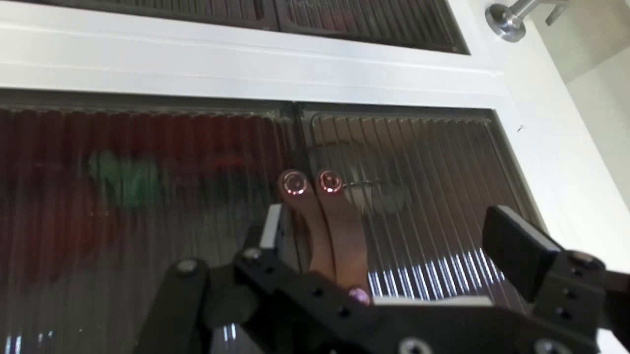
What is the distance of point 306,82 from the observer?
274mm

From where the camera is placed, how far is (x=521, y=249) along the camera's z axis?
13.3 cm

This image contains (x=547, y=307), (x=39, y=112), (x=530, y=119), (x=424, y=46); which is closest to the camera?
(x=547, y=307)

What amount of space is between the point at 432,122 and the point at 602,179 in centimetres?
50.5

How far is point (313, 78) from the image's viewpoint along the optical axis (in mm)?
277

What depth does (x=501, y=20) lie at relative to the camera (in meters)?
0.671

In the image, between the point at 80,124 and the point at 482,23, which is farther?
the point at 482,23

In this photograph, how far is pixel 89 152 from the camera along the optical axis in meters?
0.206

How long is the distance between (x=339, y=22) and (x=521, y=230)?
9.25 inches

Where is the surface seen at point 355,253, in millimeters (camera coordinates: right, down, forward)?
(25, 47, 222)

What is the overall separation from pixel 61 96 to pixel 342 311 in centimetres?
21.5

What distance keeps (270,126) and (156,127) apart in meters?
0.073

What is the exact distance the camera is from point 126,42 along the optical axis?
0.235m

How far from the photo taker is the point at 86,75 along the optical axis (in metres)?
0.218

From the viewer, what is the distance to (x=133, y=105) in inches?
8.79

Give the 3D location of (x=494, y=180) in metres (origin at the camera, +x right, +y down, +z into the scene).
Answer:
(0.147, 0.003, 0.295)

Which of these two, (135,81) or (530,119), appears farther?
(530,119)

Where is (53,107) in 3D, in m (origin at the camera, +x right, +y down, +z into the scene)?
(-0.151, -0.040, 0.208)

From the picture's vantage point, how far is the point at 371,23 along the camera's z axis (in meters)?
0.318

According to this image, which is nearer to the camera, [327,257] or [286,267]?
[286,267]

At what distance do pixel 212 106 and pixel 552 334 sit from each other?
8.64 inches

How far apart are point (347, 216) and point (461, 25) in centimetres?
24.5

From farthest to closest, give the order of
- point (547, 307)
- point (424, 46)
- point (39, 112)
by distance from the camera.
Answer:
point (424, 46), point (39, 112), point (547, 307)
